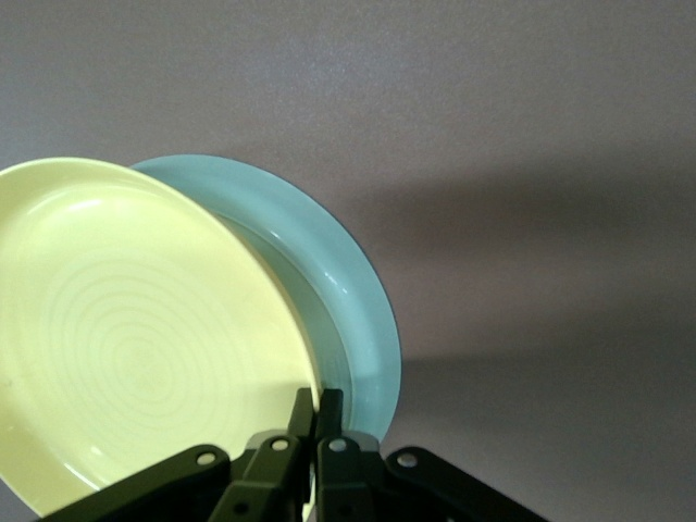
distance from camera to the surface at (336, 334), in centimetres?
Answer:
17.6 cm
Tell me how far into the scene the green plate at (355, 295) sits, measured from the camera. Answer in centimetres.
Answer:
18.3 cm
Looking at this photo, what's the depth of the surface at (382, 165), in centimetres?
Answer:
17.4 cm
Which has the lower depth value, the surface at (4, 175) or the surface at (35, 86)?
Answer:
the surface at (4, 175)
